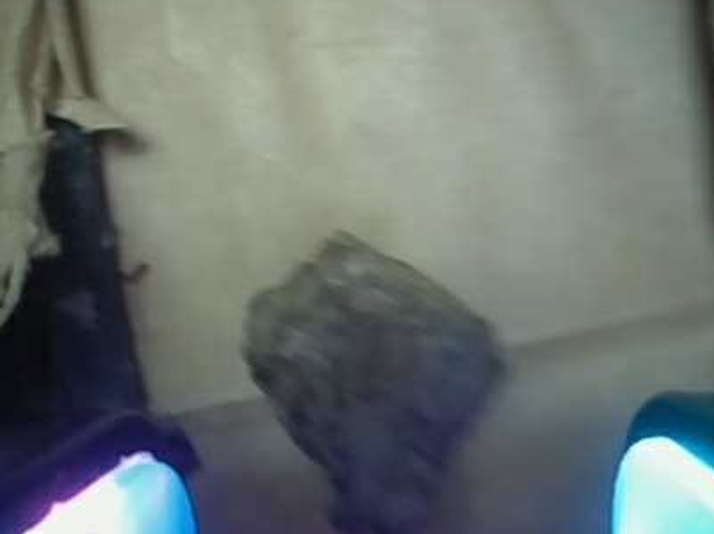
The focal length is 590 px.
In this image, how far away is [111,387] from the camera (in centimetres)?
9.0

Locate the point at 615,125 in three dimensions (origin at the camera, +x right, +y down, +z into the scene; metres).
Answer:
(0.044, -0.024, 0.096)

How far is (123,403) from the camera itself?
0.090 metres

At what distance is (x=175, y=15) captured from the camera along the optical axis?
3.56 inches

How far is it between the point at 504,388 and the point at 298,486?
0.036 metres

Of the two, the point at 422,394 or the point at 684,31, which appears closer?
the point at 422,394

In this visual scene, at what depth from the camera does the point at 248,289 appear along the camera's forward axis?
0.092 m

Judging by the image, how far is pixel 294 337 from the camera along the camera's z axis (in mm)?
76

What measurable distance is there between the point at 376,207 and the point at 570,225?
0.033 meters

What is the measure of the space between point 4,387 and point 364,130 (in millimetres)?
67

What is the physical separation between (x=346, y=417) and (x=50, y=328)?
0.048 meters

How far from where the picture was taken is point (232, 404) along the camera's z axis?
0.303 feet

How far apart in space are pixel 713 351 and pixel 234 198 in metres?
0.085

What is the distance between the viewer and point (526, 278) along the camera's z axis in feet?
0.314

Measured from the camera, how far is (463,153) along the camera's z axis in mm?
95

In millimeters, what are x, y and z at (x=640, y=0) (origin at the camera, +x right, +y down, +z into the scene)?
(49, -46, 96)

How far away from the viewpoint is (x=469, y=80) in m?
0.094

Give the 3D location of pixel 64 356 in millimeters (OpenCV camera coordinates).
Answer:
(-44, 14, 89)

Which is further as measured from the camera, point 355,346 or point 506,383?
point 506,383

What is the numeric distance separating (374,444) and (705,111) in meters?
0.080
